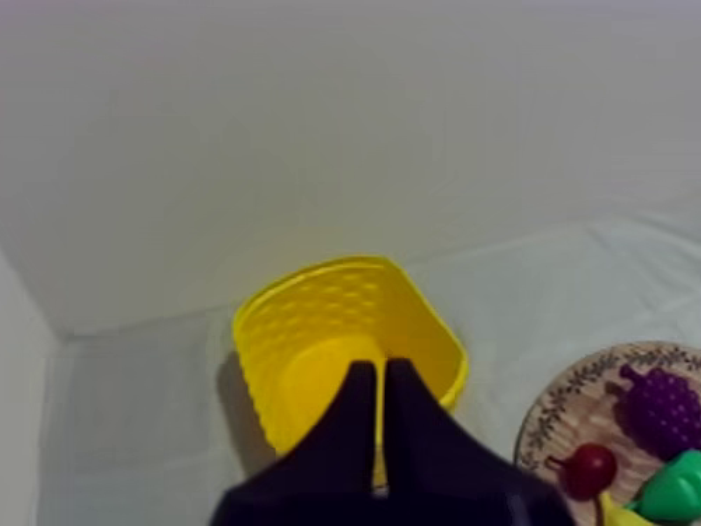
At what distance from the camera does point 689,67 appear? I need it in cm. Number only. 62.3
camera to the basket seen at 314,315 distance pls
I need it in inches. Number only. 24.6
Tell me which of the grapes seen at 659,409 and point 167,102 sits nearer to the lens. grapes seen at 659,409
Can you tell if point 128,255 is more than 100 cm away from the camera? No.
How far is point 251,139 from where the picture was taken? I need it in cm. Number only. 59.5
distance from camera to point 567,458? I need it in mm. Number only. 484
